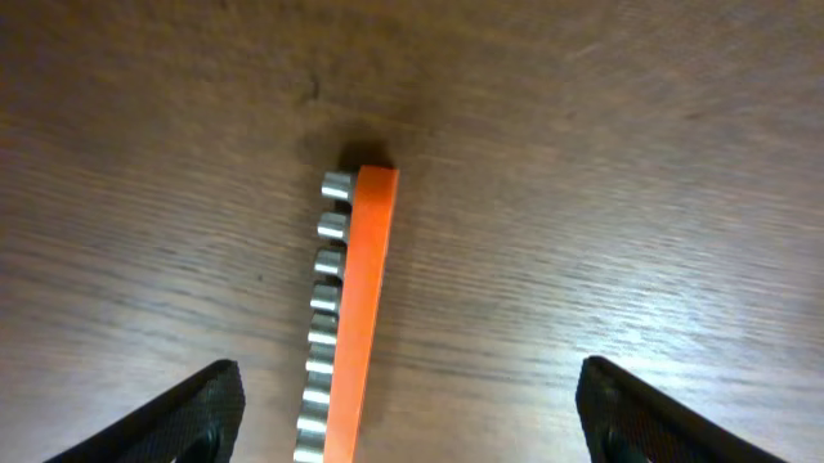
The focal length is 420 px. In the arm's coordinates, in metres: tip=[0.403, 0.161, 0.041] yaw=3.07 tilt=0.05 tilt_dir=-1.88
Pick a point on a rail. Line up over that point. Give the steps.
Rail: pixel (354, 309)
Spot straight below the gripper: (408, 276)
Offset right in the picture ≈ -0.016 m
Offset up in the picture ≈ -0.001 m
Picture right, in the arm's axes = (cos(yaw), sin(yaw)) = (cos(3.07), sin(3.07)) = (-0.997, 0.072)
Picture up, in the arm's axes = (-sin(yaw), cos(yaw)) = (-0.072, -0.997)
Move = offset right × picture right + offset up × picture up = -0.016 × (-0.997, 0.072) + (-0.001) × (-0.072, -0.997) = (0.016, 0.000) m
Target = tip + move = (0.403, 0.161) + (0.016, 0.000) = (0.419, 0.161) m
Length of the move = √(0.016² + 0.000²) = 0.016 m
Lined up before moving (within 0.02 m)? 0.016 < 0.02, so yes
